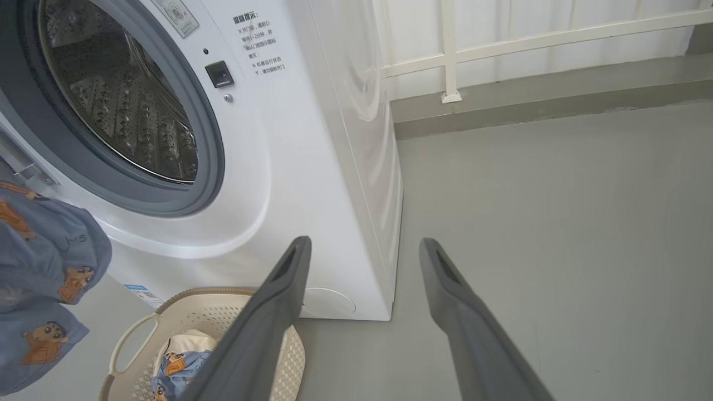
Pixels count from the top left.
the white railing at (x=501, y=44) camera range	899 millimeters
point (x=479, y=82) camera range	1048 millimeters
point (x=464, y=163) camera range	822 millimeters
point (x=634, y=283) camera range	433 millimeters
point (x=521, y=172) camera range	724 millimeters
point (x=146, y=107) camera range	519 millimeters
